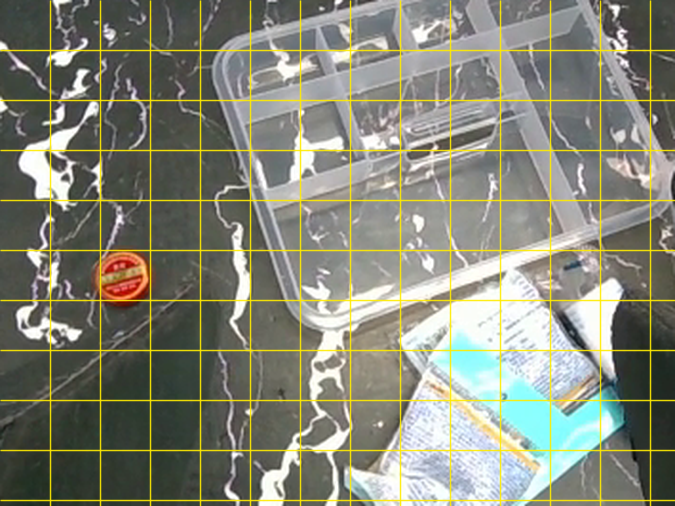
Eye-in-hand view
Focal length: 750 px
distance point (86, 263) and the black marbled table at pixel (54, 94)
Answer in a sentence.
The 3D distance between point (86, 263) and the black marbled table at pixel (54, 94) comes to 9.2 cm.
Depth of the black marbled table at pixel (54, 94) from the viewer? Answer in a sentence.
The range from the camera to the black marbled table at pixel (54, 94) is 39.5 cm.
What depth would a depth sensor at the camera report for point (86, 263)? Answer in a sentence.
The image puts point (86, 263) at a depth of 37.4 cm.
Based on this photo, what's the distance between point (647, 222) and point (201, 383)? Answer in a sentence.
Measured in 3D, the distance from point (647, 222) to point (201, 383) is 30.7 cm.
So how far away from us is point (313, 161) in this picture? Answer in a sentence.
Measured from the camera, point (313, 161) is 38.9 cm away.
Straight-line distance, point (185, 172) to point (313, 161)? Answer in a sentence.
Taking depth into account, point (185, 172) and point (313, 161) are 6.4 cm apart.
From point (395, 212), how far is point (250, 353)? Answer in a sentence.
Point (250, 353) lies at a distance from point (395, 212) of about 9.9 cm.
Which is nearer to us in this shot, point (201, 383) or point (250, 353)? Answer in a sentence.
Comparing point (201, 383) with point (250, 353), the nearer to the camera is point (201, 383).
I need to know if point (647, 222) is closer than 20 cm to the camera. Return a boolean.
False
